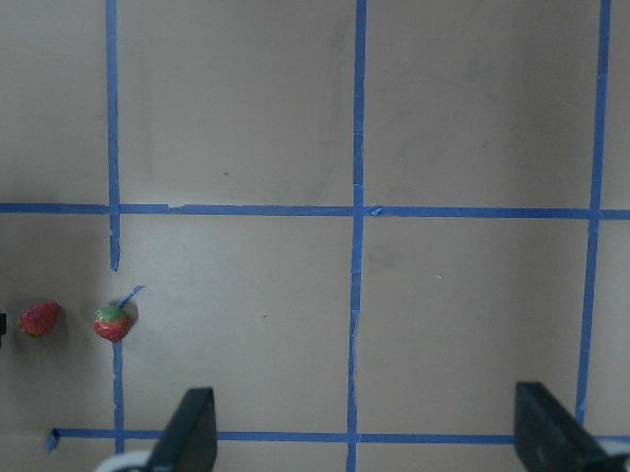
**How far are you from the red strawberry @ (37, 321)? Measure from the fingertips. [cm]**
43.0

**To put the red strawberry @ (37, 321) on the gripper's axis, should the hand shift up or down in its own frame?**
down

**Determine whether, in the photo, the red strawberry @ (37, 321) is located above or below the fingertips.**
above

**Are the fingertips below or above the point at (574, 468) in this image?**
above

